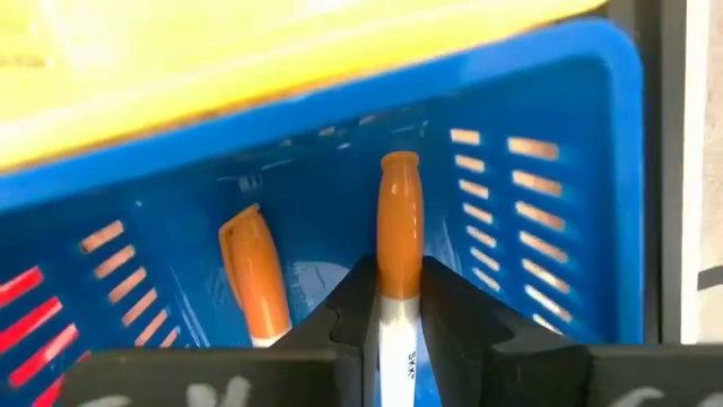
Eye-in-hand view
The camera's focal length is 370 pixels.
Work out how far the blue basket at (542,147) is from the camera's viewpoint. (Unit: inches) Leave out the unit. 2.6
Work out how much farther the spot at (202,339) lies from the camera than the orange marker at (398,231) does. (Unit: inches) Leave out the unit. 0.8
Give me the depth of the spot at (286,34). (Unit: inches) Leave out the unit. 3.5
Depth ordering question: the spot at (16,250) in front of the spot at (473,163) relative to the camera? yes
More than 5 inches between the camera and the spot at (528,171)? no
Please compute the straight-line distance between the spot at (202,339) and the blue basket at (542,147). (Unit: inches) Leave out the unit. 4.3
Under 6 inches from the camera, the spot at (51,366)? yes
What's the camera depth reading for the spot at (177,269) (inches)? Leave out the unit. 4.2
